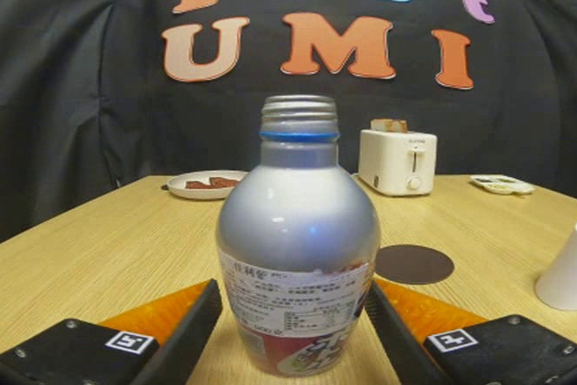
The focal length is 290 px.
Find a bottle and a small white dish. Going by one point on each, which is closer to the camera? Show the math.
Bottle: pixel (299, 220), depth ≈ 9.9 cm
Small white dish: pixel (194, 193), depth ≈ 51.2 cm
Depths: 9.9 < 51.2
Closer: bottle
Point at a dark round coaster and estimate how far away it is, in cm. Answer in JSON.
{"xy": [407, 263], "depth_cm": 26.6}
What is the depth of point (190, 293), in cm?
12.9
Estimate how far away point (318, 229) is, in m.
0.098
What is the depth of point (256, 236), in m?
0.101
